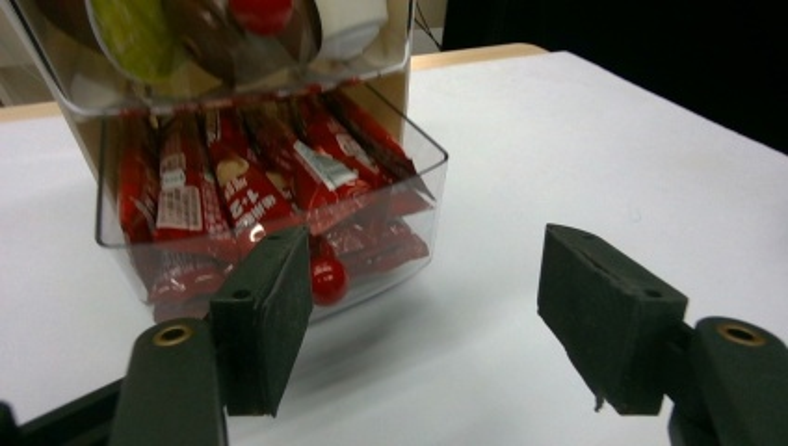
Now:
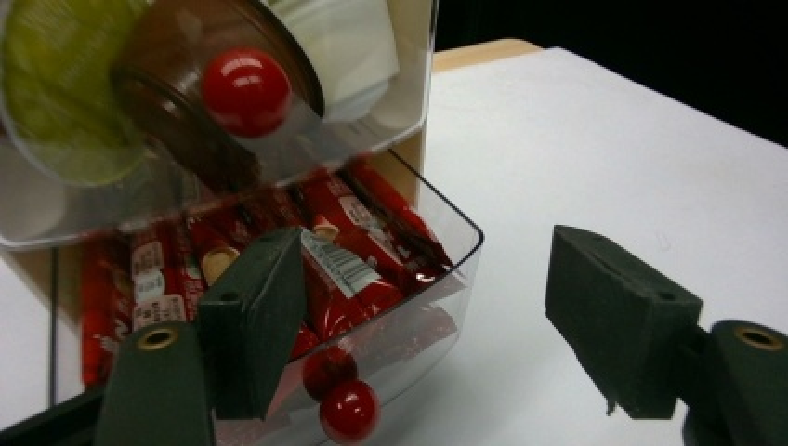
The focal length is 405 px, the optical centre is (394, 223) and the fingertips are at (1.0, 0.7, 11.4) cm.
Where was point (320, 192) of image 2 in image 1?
[320, 130]
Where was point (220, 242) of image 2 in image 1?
[232, 154]
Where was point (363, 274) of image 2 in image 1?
[344, 174]
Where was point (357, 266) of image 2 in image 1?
[341, 170]
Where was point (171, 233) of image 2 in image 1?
[193, 149]
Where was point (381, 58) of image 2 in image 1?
[372, 3]
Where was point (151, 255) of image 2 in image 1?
[176, 161]
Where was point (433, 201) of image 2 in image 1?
[416, 140]
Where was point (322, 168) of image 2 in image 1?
[317, 84]
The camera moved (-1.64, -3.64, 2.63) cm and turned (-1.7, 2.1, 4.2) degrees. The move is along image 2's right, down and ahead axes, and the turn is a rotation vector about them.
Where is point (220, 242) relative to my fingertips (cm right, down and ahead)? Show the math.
Same point in image 1: (232, 154)
Lens distortion: small
Without the rotation = (232, 154) rotated by (1.7, -2.1, -4.2) degrees = (208, 153)
Shift in y = 153 - 242 = -89 px
Pixels from centre = 153 - 223 = -70 px
Depth = (focal length * move down - pixels from centre * move ahead) / shift = (405 * (-3.64) - (-70) * 2.63) / (-89) = (-1474.2 - (-184.1)) / (-89) = -1290.1 / (-89) = 14.5 cm
Right of the camera = (x - centre x) * depth / focal length = (220 - 394) * 14.5 / 405 = -6.2 cm
Down from the camera = (y - centre y) * depth / focal length = (242 - 223) * 14.5 / 405 = 0.7 cm
Offset = (right, down, depth) - fingertips = (-6.2, 0.7, 14.5) - (1.0, 0.7, 11.4) = (-7.2, 0.0, 3.1) cm
Is that point where the fingertips would close? no
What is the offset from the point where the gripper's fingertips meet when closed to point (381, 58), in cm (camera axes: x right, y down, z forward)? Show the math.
Same point in image 1: (372, 3)
Lens distortion: small
Without the rotation = (372, 3) rotated by (1.7, -2.1, -4.2) degrees = (340, -11)
Shift in y = -11 - 58 = -69 px
Pixels from centre = -11 - 223 = -234 px
Depth = (focal length * move down - pixels from centre * move ahead) / shift = (405 * (-3.64) - (-234) * 2.63) / (-69) = (-1474.2 - (-615.42)) / (-69) = -858.78 / (-69) = 12.4 cm
Right of the camera = (x - centre x) * depth / focal length = (381 - 394) * 12.4 / 405 = -0.4 cm
Down from the camera = (y - centre y) * depth / focal length = (58 - 223) * 12.4 / 405 = -5.1 cm
Offset = (right, down, depth) - fingertips = (-0.4, -5.1, 12.4) - (1.0, 0.7, 11.4) = (-1.4, -5.8, 1.0) cm
Is that point where the fingertips would close? no
